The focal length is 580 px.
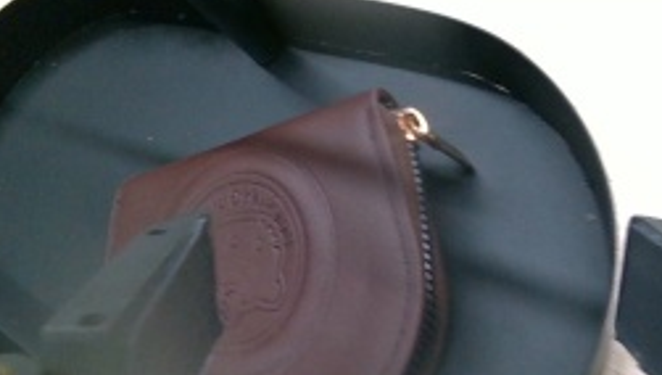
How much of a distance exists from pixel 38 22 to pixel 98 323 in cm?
25.5

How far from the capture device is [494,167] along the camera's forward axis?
166 mm

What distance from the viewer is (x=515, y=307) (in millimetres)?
148

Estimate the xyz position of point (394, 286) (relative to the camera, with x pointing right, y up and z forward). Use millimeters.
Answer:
(15, -23, 131)

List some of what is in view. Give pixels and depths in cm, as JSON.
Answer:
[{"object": "black oval tray", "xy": [565, 146], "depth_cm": 15.9}, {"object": "brown leather coin pouch", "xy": [309, 281], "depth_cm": 14.2}]

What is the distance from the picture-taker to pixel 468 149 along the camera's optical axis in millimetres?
172

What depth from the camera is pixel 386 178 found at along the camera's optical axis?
0.139 m

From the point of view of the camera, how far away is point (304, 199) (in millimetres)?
148

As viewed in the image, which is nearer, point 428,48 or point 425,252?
point 425,252

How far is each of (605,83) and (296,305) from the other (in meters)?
0.110

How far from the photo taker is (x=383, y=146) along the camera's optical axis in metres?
0.142

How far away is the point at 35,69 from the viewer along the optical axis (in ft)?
0.959

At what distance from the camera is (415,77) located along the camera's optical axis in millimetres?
190

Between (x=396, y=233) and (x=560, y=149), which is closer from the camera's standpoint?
(x=396, y=233)

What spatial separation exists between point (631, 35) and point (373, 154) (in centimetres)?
9.1

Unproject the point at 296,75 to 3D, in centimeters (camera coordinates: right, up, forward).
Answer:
(-1.2, 4.1, 21.5)

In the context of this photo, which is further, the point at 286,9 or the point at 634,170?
the point at 286,9

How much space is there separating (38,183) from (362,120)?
0.582 ft
